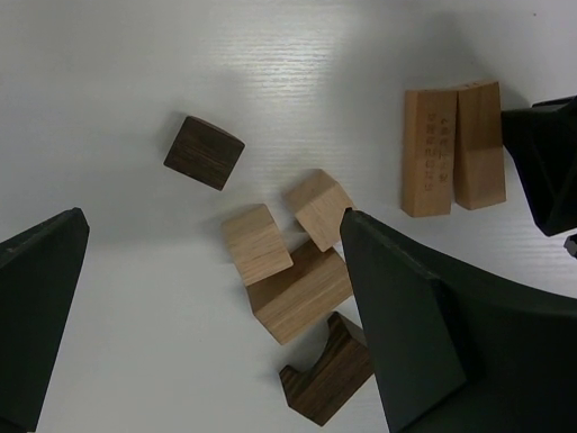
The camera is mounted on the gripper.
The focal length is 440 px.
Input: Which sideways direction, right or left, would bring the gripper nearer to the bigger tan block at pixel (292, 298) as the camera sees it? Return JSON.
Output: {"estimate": "right"}
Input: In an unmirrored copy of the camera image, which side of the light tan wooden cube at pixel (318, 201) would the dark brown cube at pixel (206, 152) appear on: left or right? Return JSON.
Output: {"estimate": "left"}
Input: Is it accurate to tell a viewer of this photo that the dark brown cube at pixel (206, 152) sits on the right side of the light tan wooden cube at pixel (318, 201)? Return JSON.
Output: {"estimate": "no"}
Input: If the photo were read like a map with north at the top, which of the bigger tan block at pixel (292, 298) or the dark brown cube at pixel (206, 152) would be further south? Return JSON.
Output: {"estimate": "the bigger tan block"}
